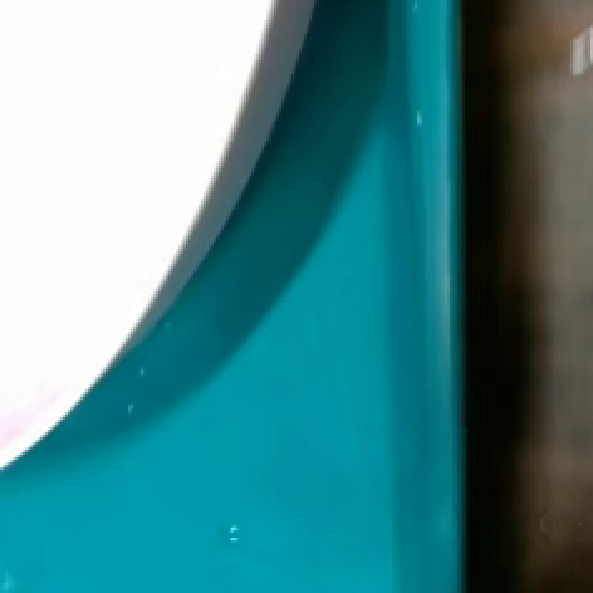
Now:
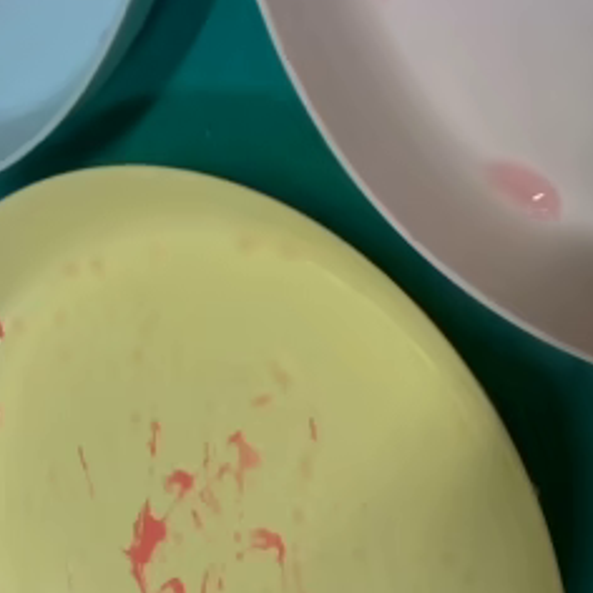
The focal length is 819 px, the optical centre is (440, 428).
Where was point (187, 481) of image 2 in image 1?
out of view
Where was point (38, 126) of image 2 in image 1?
out of view
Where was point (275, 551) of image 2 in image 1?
out of view
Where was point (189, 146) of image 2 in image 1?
out of view
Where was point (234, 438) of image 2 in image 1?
out of view
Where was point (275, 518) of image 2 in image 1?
out of view
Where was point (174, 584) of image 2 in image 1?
out of view
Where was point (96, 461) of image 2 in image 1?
out of view
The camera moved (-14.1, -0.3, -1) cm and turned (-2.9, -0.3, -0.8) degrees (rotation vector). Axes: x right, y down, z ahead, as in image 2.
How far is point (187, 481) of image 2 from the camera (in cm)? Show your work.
Match in image 1: out of view, so can't triangulate
Depth ~ 19.3 cm
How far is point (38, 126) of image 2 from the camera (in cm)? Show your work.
Match in image 1: out of view, so can't triangulate
Depth ~ 17.6 cm
